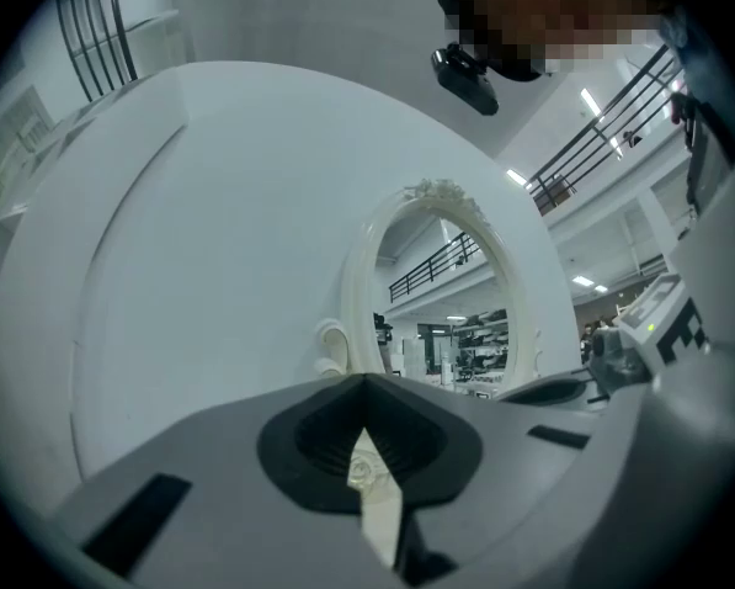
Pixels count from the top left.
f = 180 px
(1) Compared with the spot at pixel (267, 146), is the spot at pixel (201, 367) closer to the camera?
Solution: Yes.
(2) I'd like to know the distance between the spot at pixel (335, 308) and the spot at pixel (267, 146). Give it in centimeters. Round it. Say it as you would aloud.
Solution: Fifty-two centimetres.
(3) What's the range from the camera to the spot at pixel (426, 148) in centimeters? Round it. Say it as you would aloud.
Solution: Sixty-one centimetres.
